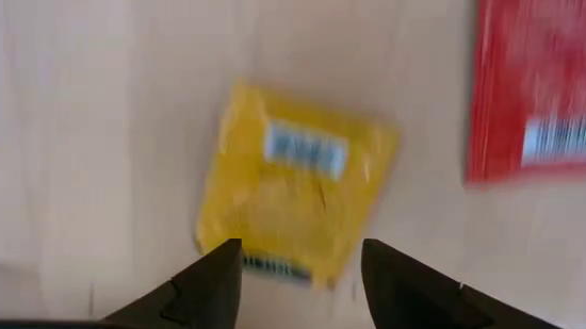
Query: If the gripper ignored the item closer to the image's bottom edge, which of the yellow sachet seen at (291,197) or the red sachet seen at (541,85) would it pick?
Result: the red sachet
Query: To make the red sachet seen at (541,85) bump the yellow sachet seen at (291,197) by a sideways shove, should the shove go rightward or leftward, as the camera sees it?
Result: leftward
Query: Picture this frame reflected across its vertical center line. On which side of the yellow sachet seen at (291,197), left or right, does the red sachet seen at (541,85) land?
Result: left
